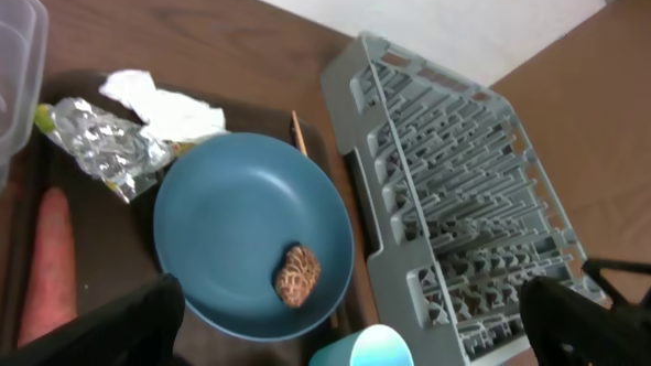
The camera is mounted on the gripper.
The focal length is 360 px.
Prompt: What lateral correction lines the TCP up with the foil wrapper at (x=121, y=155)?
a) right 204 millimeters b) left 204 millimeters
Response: b)

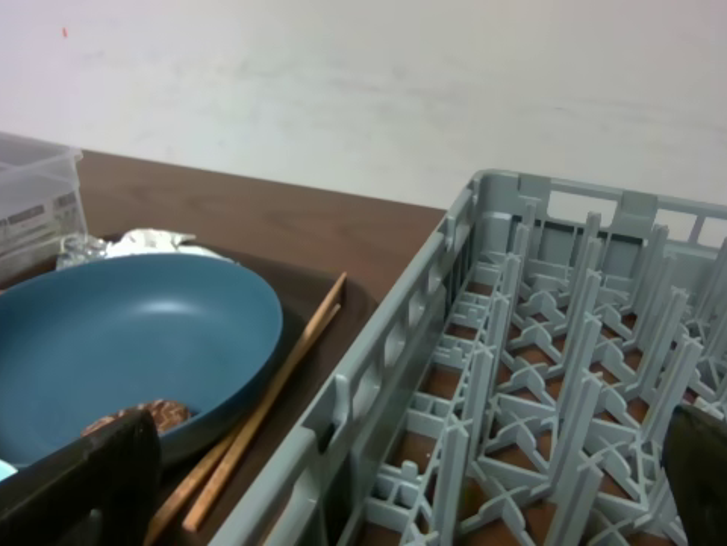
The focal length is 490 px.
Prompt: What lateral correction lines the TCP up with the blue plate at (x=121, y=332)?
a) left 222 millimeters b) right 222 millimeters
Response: a)

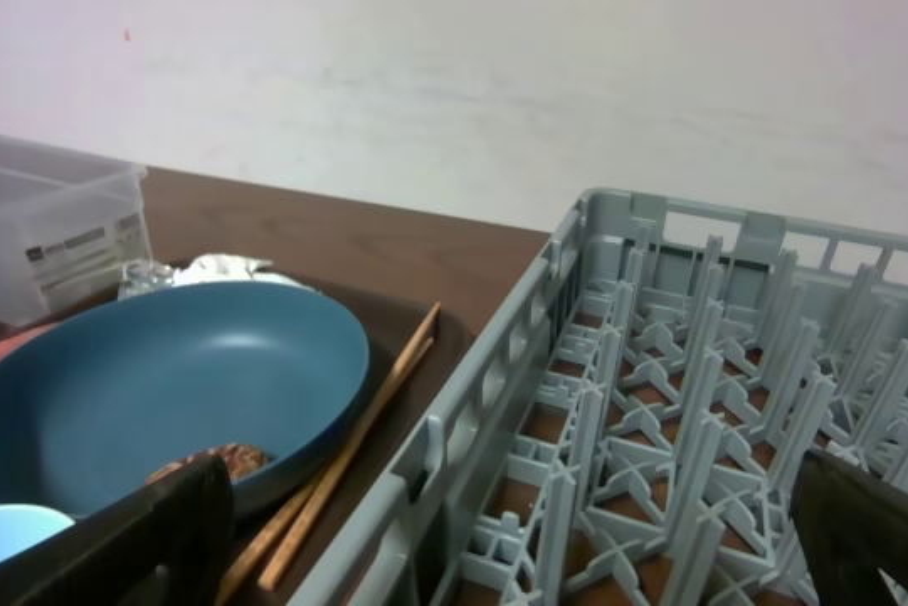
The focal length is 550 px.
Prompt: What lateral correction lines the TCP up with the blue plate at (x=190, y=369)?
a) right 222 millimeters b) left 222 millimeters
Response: b)

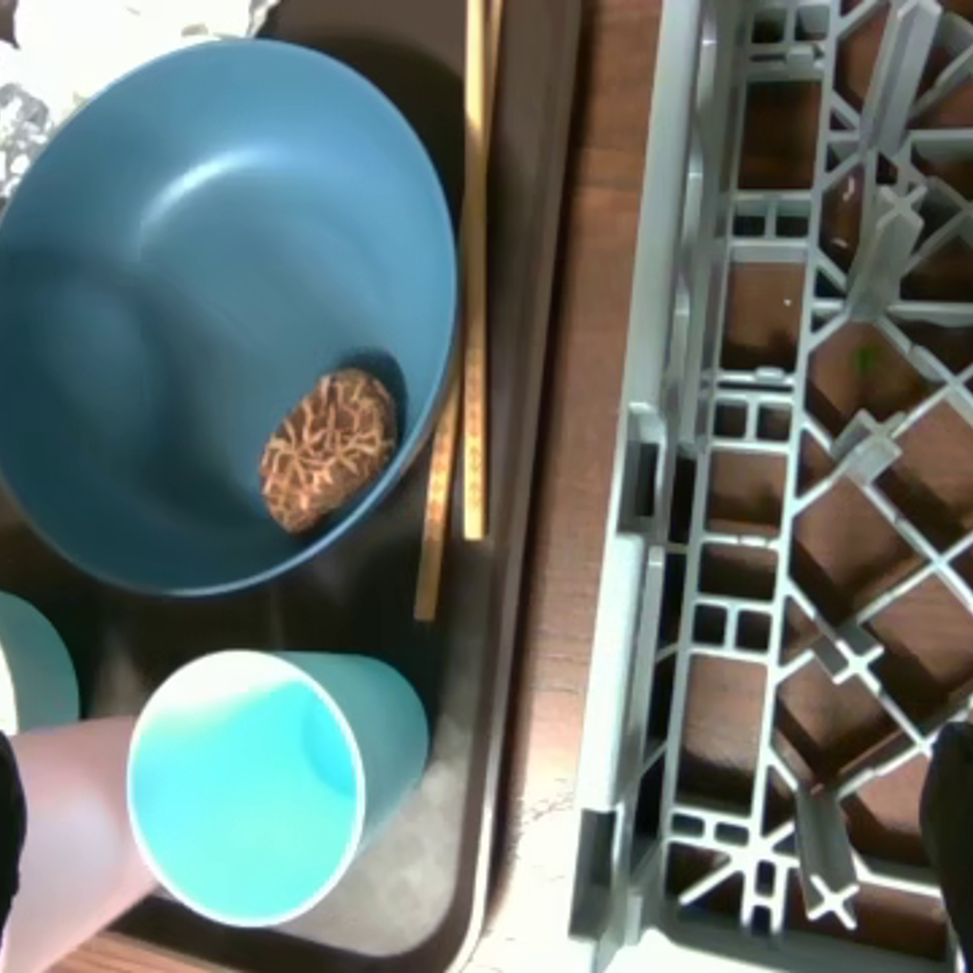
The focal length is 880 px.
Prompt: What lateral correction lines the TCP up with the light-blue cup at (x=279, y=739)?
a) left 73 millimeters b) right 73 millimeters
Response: a)

